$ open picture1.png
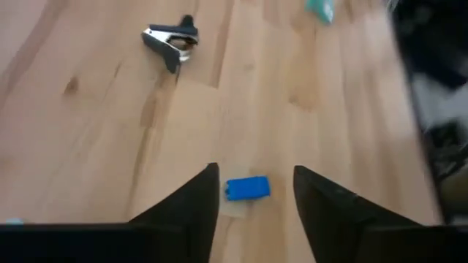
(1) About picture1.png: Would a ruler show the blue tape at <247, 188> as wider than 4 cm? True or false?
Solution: false
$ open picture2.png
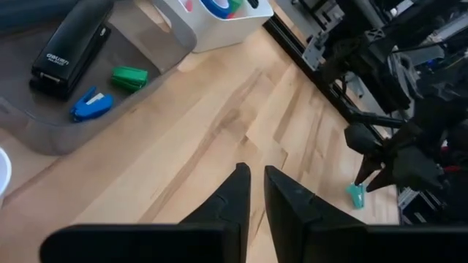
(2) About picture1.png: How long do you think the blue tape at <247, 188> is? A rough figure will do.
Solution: 5 cm, roughly.
